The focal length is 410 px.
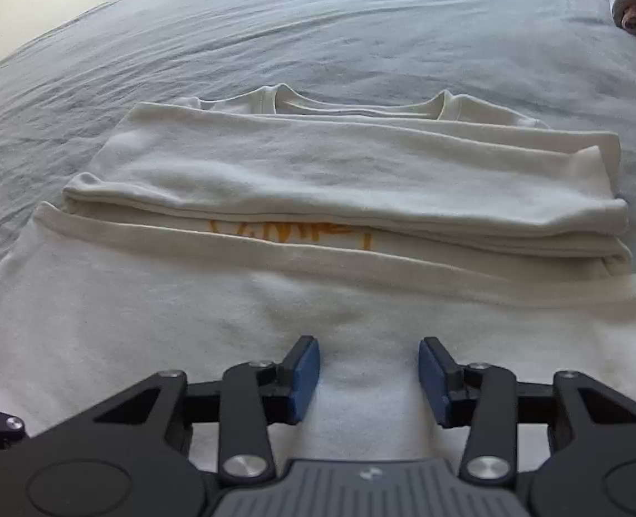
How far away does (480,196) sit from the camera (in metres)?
0.215

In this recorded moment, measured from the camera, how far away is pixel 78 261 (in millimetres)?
223

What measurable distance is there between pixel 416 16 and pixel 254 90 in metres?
0.338

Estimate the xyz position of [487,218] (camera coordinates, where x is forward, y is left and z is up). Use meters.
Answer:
(0.188, -0.081, 0.019)

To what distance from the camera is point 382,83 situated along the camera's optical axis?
0.351 metres

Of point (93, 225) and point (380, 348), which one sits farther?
point (93, 225)

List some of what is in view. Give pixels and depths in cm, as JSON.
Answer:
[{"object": "cream T-shirt", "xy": [342, 172], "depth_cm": 24.3}, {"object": "grey bed", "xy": [365, 16], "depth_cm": 52.8}]

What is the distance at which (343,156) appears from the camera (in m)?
0.252

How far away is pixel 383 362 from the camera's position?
0.521ft

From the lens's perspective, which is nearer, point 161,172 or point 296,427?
point 296,427

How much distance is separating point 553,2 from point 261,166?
78.0 cm

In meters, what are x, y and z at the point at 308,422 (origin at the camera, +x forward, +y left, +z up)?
(0.146, 0.005, -0.061)

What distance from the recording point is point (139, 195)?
24.1 centimetres

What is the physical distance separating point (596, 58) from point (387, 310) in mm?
467

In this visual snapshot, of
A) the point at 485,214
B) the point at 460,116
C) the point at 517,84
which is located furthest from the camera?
the point at 517,84

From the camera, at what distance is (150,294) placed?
20.0 cm

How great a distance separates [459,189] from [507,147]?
0.171 ft

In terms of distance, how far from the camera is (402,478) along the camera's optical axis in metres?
0.056
